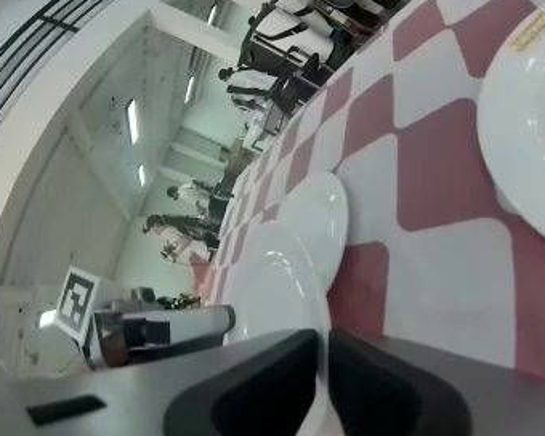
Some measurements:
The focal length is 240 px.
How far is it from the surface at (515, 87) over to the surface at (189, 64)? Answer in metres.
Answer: 6.16
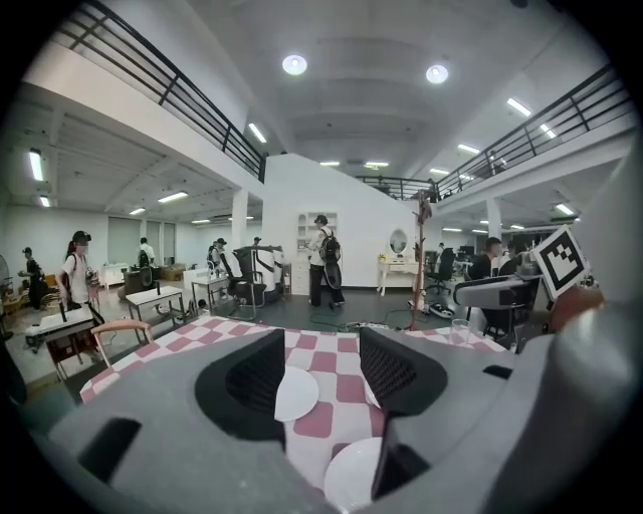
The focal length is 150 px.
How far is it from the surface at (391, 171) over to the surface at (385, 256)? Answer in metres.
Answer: 6.29
